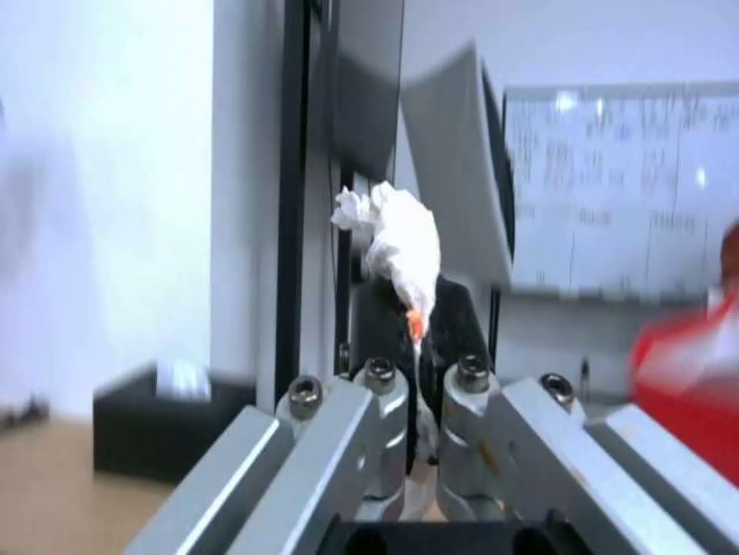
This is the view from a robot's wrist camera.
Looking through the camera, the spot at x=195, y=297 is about 65.3 cm away.
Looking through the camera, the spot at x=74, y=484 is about 53.6 cm away.
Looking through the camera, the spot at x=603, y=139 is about 236.5 cm away.
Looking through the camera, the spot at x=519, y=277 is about 250.6 cm away.
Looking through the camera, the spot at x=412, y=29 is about 252.5 cm away.
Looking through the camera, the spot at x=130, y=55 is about 63.5 cm away.
